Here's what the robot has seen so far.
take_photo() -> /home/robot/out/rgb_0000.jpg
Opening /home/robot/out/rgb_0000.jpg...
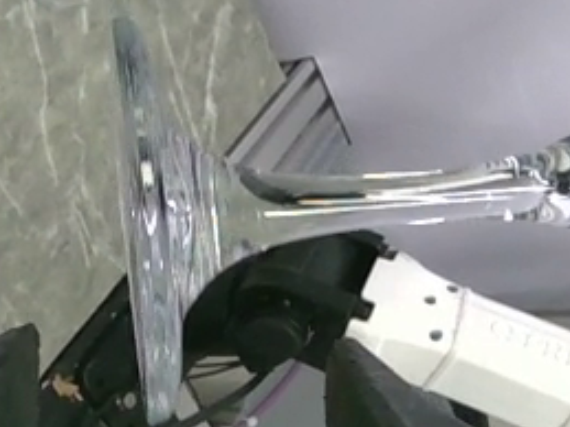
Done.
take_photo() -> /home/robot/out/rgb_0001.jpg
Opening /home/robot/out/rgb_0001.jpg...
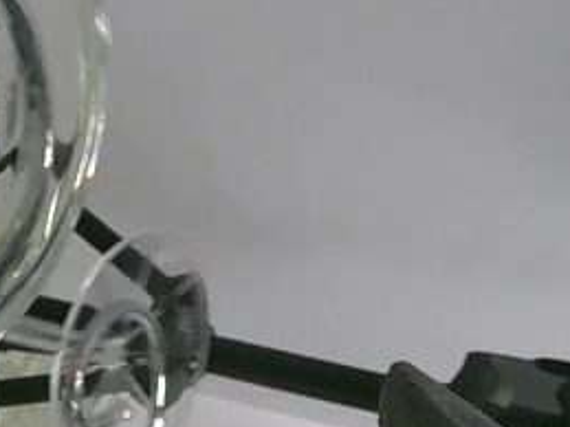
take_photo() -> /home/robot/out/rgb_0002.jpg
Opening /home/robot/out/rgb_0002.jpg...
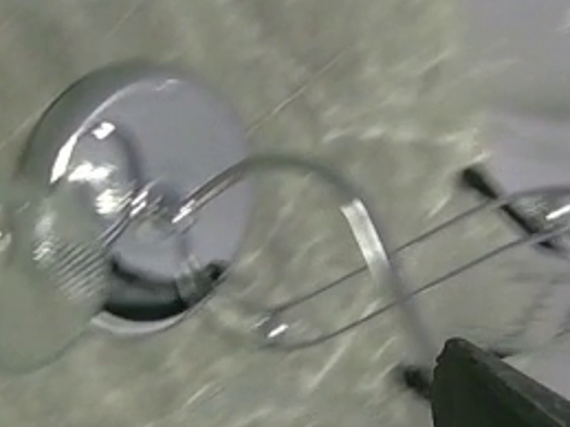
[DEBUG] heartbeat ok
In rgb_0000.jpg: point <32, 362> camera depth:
14.4 centimetres
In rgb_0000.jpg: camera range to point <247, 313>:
50.4 centimetres
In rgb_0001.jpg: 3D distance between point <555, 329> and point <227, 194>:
28.2 centimetres
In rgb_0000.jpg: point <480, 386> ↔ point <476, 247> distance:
35.6 centimetres
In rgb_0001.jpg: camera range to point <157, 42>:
54.0 centimetres
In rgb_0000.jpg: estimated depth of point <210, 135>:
64.6 centimetres
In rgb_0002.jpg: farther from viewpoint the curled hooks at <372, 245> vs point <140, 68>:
the curled hooks at <372, 245>
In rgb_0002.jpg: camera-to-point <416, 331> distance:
69.0 centimetres
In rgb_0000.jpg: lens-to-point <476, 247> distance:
82.3 centimetres
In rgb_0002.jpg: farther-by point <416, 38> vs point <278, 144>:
8.5 centimetres
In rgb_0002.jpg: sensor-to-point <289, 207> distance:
55.6 centimetres
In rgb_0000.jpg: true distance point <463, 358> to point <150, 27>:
30.8 centimetres
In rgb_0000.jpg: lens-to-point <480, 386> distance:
47.9 centimetres
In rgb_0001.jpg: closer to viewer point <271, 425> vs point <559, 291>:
point <559, 291>
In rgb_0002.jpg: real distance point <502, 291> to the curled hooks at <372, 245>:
20.3 centimetres
